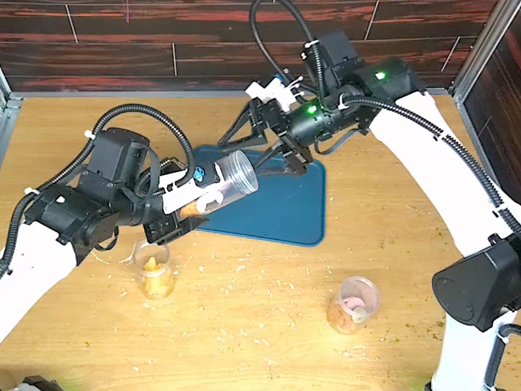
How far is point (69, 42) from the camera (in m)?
1.120
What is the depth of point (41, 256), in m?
0.489
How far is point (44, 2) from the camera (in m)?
1.028
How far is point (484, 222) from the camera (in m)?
0.479
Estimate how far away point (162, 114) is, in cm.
56.1
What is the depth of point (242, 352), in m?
0.840
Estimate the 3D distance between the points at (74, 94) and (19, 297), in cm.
80.0
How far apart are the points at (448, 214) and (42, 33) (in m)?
0.921
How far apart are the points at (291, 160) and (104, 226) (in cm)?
28.1
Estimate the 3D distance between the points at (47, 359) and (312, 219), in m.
0.563
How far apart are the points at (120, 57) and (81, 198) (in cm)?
67.4
